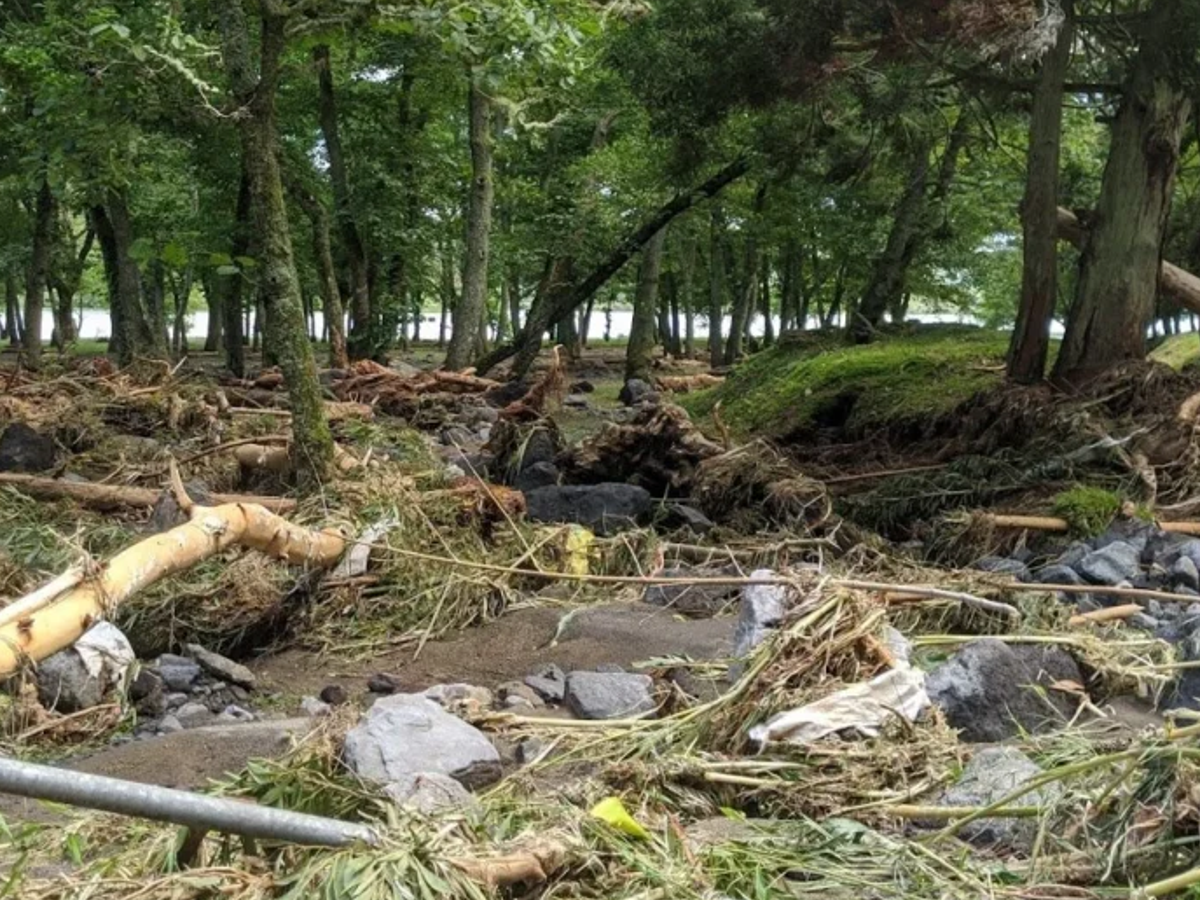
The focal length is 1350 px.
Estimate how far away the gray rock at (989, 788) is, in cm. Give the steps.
Endpoints: (1031, 759), (969, 843)
True span ≈ 29.6 cm
Apparent span = √((1031 - 969)² + (843 - 759)²) = 104 px
Distance from the camera = focal length · true span / apparent span = 1350 · 29.6 / 104 = 384.2 cm
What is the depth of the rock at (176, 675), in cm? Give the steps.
Endpoints: (152, 669), (201, 670)
True span ≈ 22.0 cm
Apparent span = √((201 - 152)² + (670 - 669)²) = 49 px
Distance from the camera = focal length · true span / apparent span = 1350 · 22.0 / 49 = 606.1 cm
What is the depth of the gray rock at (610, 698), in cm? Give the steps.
Endpoints: (564, 695), (654, 695)
True span ≈ 35.5 cm
Apparent span = 654 - 564 = 90 px
Distance from the camera = focal length · true span / apparent span = 1350 · 35.5 / 90 = 532.5 cm
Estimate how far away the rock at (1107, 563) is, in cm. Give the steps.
Endpoints: (1073, 565), (1140, 565)
True span ≈ 34.4 cm
Apparent span = 1140 - 1073 = 67 px
Distance from the camera = focal length · true span / apparent span = 1350 · 34.4 / 67 = 693.1 cm
